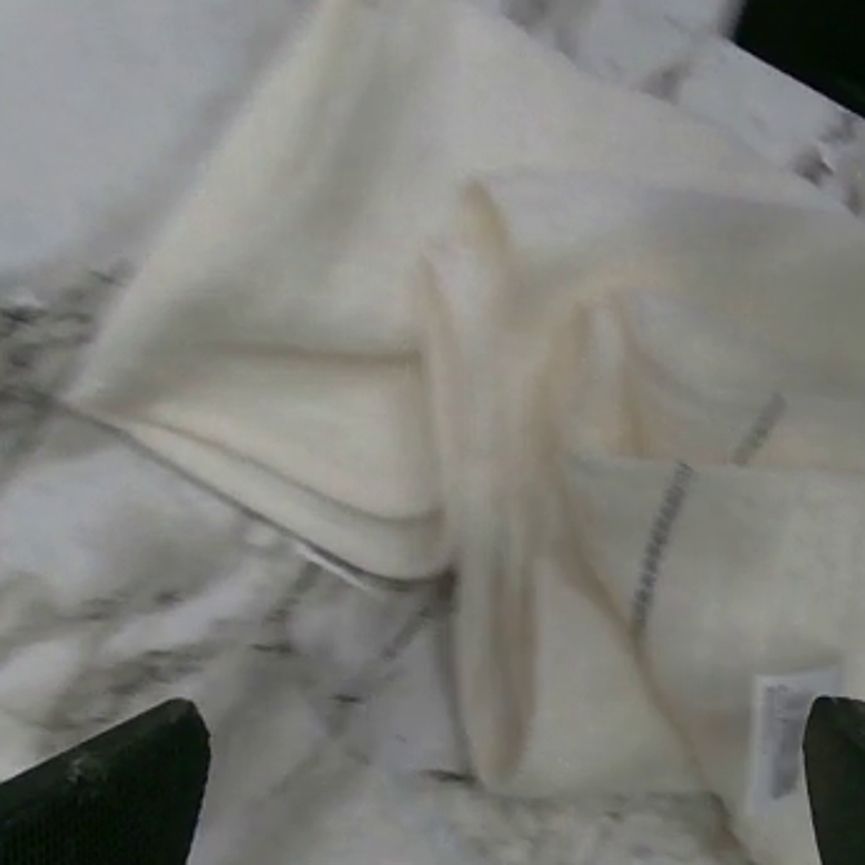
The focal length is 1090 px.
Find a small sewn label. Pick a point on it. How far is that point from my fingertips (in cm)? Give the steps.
Where the fingertips would meet: at (502, 723), depth ~ 14.9 cm
Small sewn label: at (778, 775), depth ~ 25.5 cm
Forward = object depth - fingertip depth = 25.5 - 14.9 = 10.6 cm
Right of the fingertips ~ 5.9 cm
Down from the fingertips ~ 2.6 cm
Distance = sqrt(forward**2 + right**2 + down**2) = sqrt(10.6**2 + 5.9**2 + 2.6**2) = 12.4 cm
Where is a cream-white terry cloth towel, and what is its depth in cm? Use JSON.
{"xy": [512, 337], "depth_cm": 24.3}
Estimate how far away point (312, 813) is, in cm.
25.3
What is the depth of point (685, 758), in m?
0.265
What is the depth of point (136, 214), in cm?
25.6
